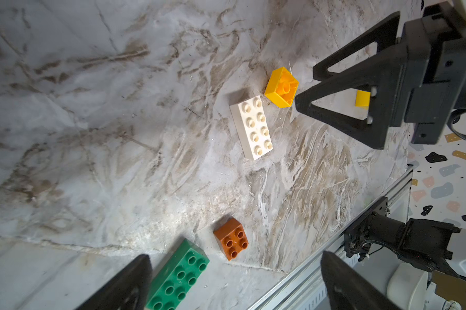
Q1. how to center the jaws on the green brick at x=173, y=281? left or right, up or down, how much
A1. left by 2.5in, down by 3.7in

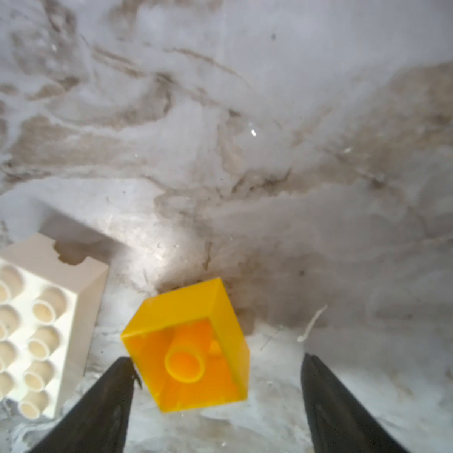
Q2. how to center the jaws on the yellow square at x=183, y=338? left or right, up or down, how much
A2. left by 0.5in, up by 0.8in

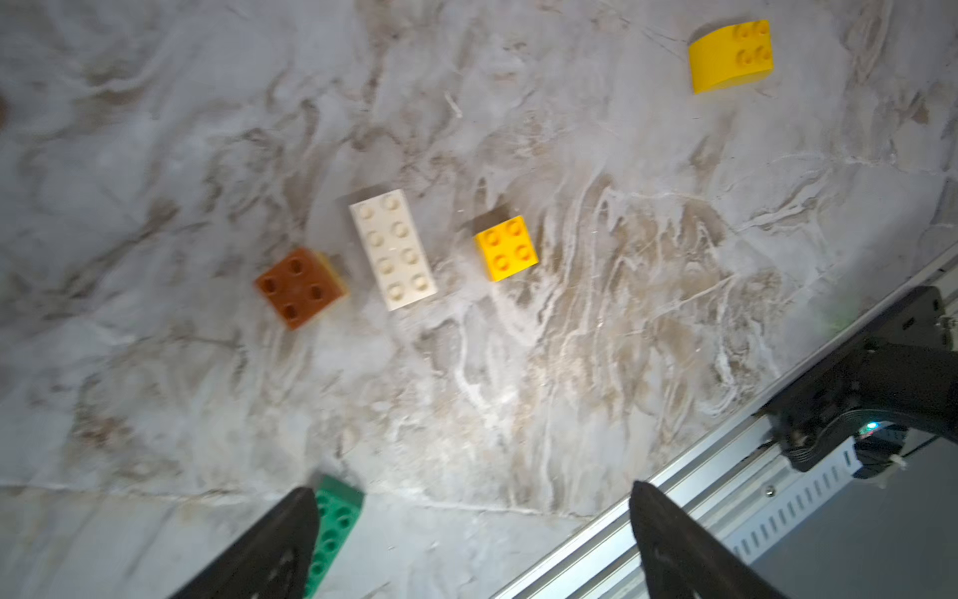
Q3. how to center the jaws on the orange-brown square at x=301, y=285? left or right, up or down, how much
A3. left by 3.7in, up by 0.7in

